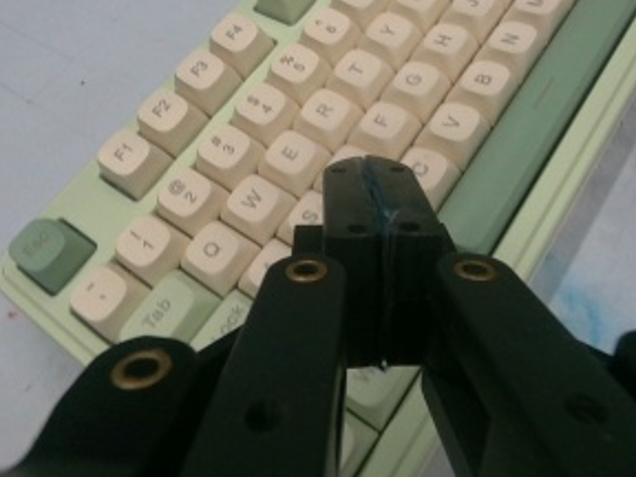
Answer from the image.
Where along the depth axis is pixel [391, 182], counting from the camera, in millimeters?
About 99 mm from the camera.
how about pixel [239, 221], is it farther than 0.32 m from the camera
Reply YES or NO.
NO
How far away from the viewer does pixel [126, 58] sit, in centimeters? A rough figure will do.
Close to 23 cm.
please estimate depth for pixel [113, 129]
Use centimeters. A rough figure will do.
About 22 cm from the camera.
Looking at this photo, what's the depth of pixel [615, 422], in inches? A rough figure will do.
Depth: 2 in.
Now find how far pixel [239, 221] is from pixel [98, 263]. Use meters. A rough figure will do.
The distance is about 0.05 m.
